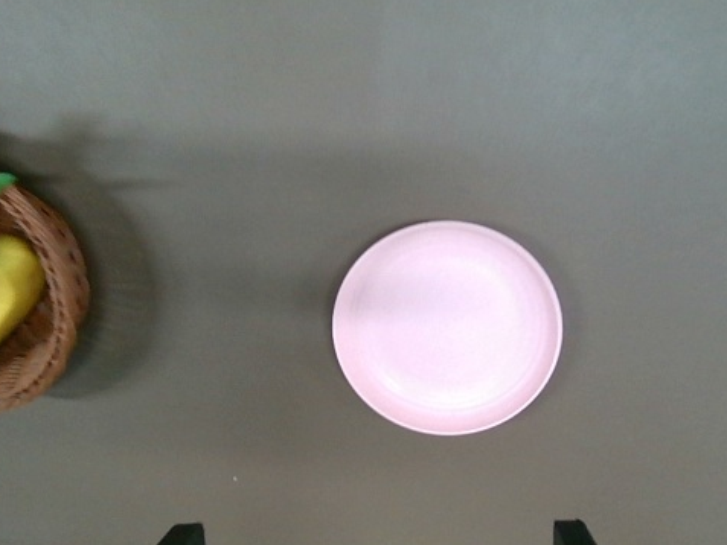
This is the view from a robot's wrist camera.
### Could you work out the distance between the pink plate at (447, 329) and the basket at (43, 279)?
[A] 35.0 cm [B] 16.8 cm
A

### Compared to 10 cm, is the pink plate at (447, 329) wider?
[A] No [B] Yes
B

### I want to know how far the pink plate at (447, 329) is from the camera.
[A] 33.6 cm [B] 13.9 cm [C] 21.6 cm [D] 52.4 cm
D

